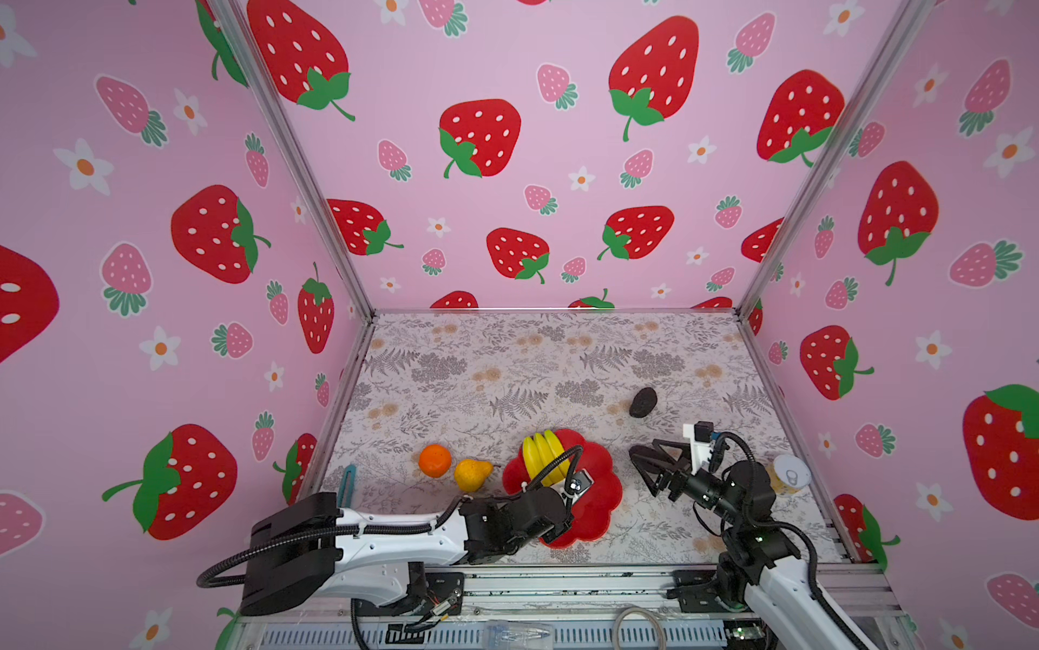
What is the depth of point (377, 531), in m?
0.478
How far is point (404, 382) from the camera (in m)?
1.078
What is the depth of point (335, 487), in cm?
89.2
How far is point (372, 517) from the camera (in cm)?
48.9
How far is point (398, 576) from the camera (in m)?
0.617
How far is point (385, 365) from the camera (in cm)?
111.7
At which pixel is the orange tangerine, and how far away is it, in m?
(435, 460), 0.871 m
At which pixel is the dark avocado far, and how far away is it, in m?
(644, 401), 0.995 m
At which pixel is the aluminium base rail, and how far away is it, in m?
(464, 606), 0.745 m
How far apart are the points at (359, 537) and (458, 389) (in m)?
0.613
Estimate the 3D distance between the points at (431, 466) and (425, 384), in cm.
27.0
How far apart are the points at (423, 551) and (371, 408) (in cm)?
59.2
